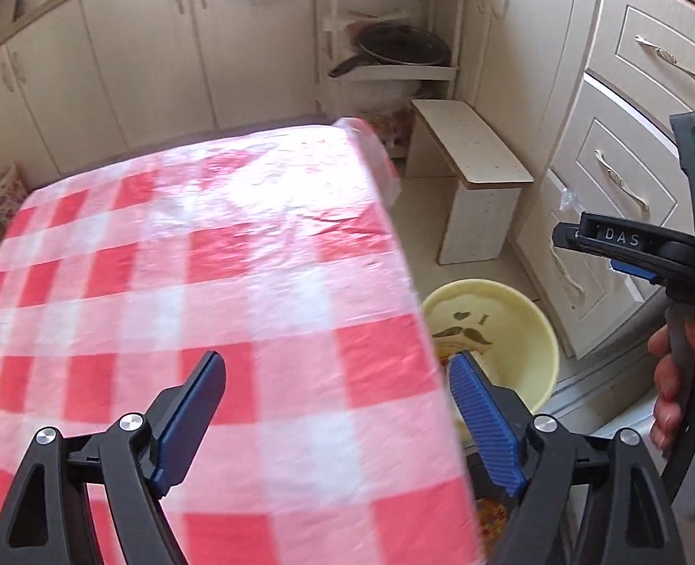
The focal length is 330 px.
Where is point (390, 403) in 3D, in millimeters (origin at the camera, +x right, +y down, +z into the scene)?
(26, 72, 189)

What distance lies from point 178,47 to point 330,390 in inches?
42.40

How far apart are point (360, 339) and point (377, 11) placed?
1012 mm

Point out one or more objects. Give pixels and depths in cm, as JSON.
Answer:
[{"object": "checked tablecloth", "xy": [209, 326], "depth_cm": 21.9}]

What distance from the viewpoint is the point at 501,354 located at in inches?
20.33

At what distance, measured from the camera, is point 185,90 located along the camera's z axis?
86.0cm

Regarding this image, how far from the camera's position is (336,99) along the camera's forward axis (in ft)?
2.686

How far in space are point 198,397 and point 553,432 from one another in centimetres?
10.2

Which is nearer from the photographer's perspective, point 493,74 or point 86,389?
point 86,389

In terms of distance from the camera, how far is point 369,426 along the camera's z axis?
0.181 m

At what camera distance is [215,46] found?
0.766 m

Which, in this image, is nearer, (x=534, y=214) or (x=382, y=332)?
(x=382, y=332)

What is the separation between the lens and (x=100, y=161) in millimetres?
964

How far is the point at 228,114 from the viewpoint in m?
0.981

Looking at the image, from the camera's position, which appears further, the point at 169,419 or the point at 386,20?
the point at 386,20

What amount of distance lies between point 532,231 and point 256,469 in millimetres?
714

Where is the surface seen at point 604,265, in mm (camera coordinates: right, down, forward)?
(452, -23, 454)

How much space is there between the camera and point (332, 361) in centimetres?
20.6
